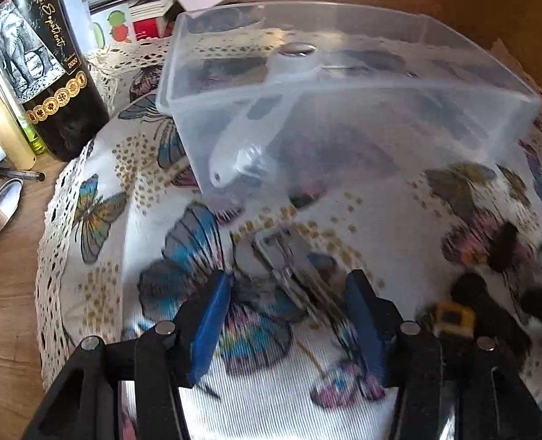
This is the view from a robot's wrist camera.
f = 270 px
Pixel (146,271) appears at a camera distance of 12.4 centimetres.
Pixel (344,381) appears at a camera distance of 9.8 centimetres.
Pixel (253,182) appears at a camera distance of 13.4 centimetres.
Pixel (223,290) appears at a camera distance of 10.9 centimetres.
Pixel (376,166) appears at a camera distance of 14.6 centimetres.
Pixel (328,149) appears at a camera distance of 12.4 centimetres.
